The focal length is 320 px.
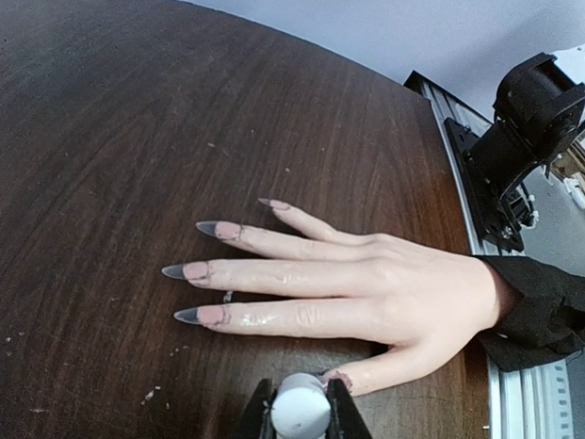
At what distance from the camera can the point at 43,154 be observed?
15.5 centimetres

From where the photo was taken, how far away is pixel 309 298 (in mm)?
145

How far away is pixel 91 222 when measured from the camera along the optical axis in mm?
145

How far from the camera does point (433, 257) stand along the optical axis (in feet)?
0.576

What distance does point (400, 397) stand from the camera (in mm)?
147

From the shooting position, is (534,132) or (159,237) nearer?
(159,237)

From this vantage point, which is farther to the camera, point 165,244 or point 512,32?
point 512,32

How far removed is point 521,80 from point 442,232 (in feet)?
0.556

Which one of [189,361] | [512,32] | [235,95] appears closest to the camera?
[189,361]

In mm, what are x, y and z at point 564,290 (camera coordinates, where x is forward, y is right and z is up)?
(179, 211, -53)

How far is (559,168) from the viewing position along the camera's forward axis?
0.526m

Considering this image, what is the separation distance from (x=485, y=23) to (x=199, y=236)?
0.493 m

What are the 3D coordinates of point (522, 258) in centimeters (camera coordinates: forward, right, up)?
(18.5, 16.4, -2.7)

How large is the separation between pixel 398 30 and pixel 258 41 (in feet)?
0.709

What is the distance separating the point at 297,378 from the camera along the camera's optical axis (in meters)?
0.086

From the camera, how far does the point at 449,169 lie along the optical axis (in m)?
0.311

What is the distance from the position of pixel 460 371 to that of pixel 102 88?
329 mm

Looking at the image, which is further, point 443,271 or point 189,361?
point 443,271

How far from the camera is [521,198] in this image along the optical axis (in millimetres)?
335

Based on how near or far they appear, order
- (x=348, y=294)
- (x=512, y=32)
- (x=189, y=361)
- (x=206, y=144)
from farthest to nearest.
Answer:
(x=512, y=32), (x=206, y=144), (x=348, y=294), (x=189, y=361)

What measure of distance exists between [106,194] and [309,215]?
11.7 cm

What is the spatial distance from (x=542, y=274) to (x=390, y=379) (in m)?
0.141

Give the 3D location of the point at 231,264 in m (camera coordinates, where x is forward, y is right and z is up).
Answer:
(0.137, -0.027, -0.020)
